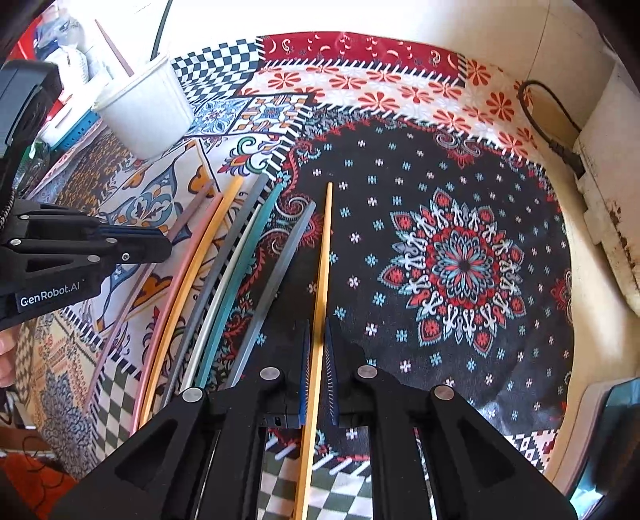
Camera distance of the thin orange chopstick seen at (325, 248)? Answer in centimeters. Close to 13.8 cm.
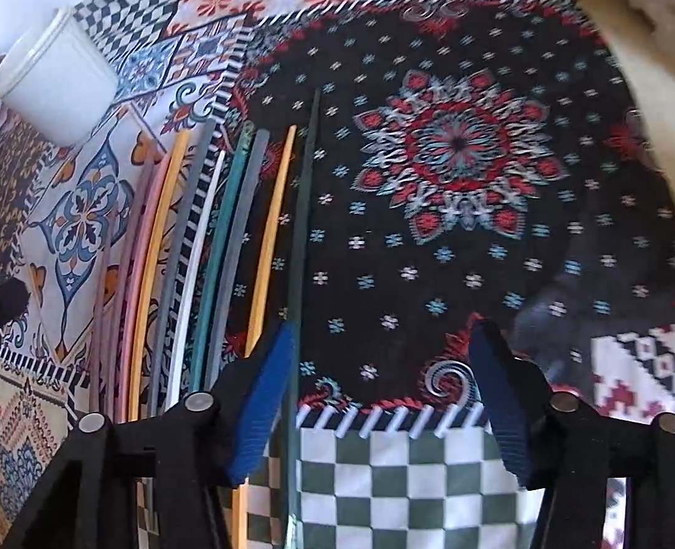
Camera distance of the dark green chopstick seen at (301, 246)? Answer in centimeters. Close to 17.5 cm.
